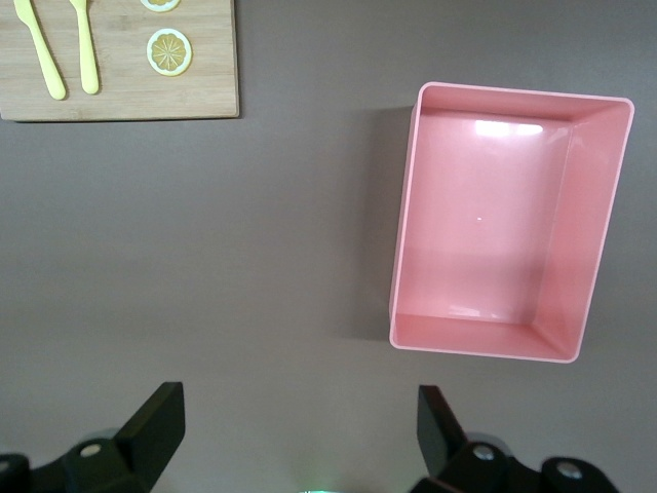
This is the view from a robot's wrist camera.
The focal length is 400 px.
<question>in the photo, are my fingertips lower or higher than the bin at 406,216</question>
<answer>Lower</answer>
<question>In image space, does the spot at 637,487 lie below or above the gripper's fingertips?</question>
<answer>Below</answer>
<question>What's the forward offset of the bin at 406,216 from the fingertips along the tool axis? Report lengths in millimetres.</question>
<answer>Approx. 325 mm</answer>
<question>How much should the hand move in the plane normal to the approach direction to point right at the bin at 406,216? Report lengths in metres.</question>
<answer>Right: 0.104 m and up: 0.061 m</answer>
